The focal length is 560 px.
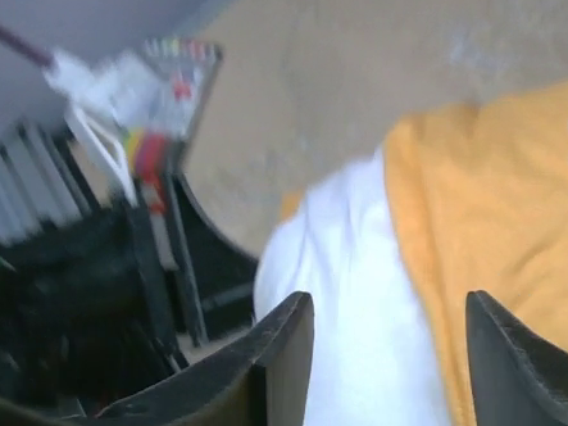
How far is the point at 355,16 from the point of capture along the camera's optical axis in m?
0.535

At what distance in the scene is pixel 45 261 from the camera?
0.977 ft

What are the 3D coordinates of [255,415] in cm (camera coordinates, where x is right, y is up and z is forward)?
(-0.4, -3.0, 8.3)

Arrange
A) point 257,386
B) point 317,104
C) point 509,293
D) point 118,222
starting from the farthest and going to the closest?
point 317,104 > point 118,222 > point 509,293 > point 257,386

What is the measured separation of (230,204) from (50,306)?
0.833 feet

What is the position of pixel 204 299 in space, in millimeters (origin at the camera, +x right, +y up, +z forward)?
(-43, -49, 327)

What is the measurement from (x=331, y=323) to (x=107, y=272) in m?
0.121

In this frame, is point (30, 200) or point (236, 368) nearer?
point (236, 368)

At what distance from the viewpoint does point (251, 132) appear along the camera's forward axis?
0.547m

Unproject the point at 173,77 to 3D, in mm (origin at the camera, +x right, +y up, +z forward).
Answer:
(-107, 135, 599)

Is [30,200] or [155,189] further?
[30,200]

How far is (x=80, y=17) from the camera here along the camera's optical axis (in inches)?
24.33

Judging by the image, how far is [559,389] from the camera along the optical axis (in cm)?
7.3

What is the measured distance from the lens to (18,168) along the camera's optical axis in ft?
2.205

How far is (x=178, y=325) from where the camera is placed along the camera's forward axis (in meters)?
0.316

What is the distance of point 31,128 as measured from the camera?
0.682 metres

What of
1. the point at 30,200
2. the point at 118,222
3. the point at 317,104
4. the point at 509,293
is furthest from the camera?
the point at 30,200

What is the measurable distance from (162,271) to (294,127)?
25.4cm

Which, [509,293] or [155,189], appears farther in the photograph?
[155,189]

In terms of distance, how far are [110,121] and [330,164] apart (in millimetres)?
226

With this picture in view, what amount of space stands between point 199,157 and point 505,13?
0.313 m

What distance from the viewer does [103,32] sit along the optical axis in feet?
2.098

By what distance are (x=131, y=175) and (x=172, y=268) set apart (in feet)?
0.174
